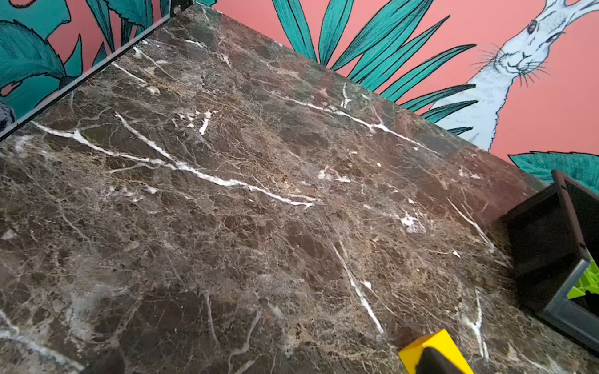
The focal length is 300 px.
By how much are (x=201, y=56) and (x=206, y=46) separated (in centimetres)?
2.9

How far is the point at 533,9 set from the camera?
46.4 cm

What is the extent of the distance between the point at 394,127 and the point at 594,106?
1.045ft

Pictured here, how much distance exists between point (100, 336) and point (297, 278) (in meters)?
0.158

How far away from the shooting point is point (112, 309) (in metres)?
0.198

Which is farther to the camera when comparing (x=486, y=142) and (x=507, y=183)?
(x=486, y=142)

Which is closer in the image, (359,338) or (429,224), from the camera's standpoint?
(359,338)

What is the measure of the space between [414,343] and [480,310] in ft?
0.369

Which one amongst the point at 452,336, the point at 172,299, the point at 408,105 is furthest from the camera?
the point at 408,105

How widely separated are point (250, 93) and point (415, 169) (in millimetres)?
252

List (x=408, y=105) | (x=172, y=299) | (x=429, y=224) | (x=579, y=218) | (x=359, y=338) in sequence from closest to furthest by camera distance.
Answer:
(x=172, y=299) < (x=359, y=338) < (x=429, y=224) < (x=579, y=218) < (x=408, y=105)

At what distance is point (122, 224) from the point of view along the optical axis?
23.5 cm

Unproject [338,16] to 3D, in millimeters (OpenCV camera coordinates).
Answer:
(61, -261, 506)

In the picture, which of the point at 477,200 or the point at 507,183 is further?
the point at 507,183

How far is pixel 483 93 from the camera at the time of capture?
1.795 ft

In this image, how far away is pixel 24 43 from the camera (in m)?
0.270

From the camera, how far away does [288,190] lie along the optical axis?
0.330 metres

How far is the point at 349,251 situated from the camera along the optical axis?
316 mm

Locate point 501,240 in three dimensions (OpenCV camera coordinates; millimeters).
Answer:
(265, 67, 428)

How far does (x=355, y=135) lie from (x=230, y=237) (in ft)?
0.818

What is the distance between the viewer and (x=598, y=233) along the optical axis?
441mm

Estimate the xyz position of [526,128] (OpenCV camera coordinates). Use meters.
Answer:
(0.391, -0.094, 0.571)

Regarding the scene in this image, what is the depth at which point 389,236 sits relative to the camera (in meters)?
0.349
